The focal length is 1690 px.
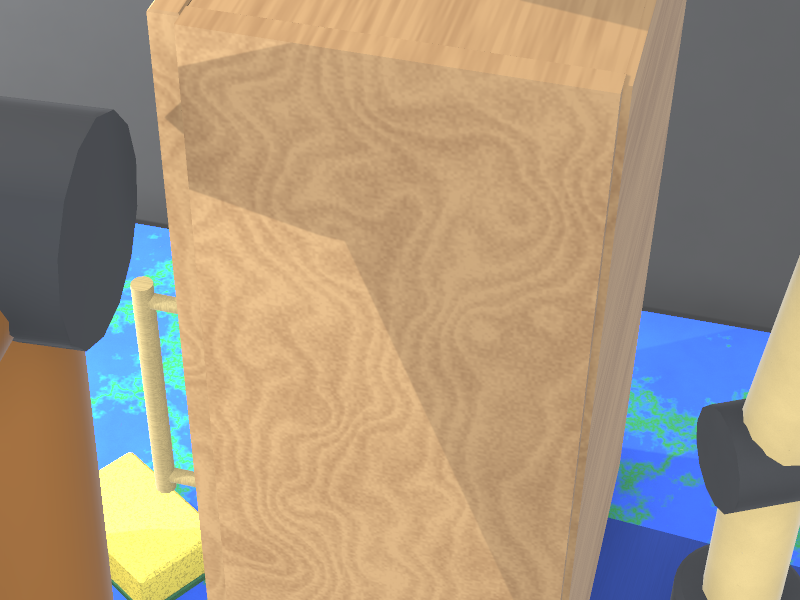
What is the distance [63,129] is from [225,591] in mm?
352

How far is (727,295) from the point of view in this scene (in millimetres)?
1270

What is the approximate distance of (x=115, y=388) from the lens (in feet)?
3.957

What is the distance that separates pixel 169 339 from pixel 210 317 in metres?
0.497

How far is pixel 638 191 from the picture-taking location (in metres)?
0.788

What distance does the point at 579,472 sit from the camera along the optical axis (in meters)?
0.770

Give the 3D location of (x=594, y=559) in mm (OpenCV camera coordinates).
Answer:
(119, 159, 1034)

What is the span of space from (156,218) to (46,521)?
661 millimetres

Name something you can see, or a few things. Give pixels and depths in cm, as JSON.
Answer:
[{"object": "sponge", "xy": [149, 534], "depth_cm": 105.8}]

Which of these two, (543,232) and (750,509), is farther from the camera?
(750,509)

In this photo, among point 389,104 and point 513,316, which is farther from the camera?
point 513,316

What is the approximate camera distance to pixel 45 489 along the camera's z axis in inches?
28.08

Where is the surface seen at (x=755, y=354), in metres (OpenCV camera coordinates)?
(0.261, 0.040, 1.240)

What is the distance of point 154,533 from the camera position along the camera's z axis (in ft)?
3.473

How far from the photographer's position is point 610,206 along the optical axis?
0.667m

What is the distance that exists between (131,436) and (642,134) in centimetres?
54.8

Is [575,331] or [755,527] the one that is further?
[755,527]

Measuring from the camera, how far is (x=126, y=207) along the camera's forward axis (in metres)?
0.687
